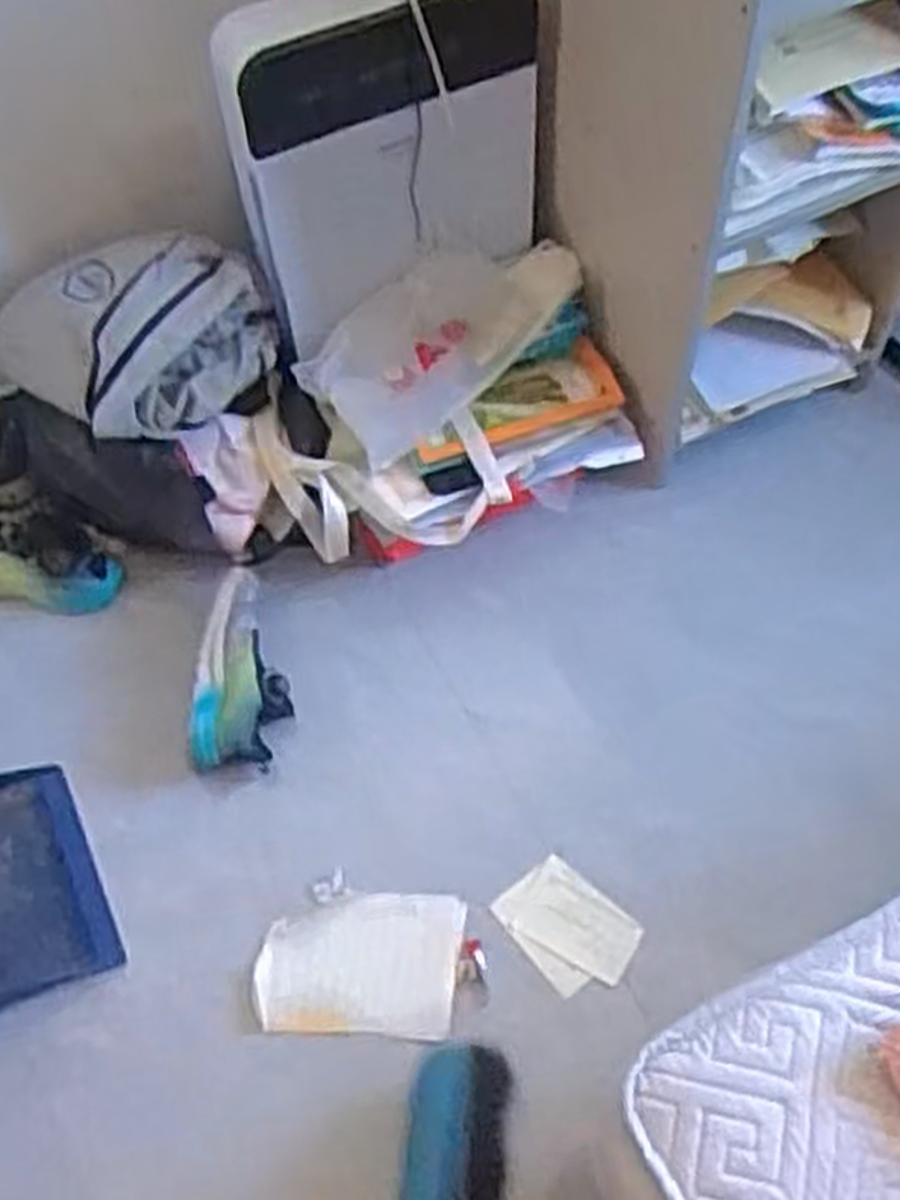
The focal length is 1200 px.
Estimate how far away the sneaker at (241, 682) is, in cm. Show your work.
Opposite edges: (241, 567), (241, 766)
Actual size across the view ≈ 22.3 cm
Size in the image = 766 - 567 = 199 px
Depth = focal length × actual size / size in the image = 1200 × 22.3 / 199 = 134.5 cm
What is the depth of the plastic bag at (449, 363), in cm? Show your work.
Opposite edges: (348, 444), (571, 250)
Actual size across the view ≈ 34.7 cm
Size in the image = √((571 - 348)² + (444 - 250)²) = 296 px
Depth = focal length × actual size / size in the image = 1200 × 34.7 / 296 = 140.7 cm
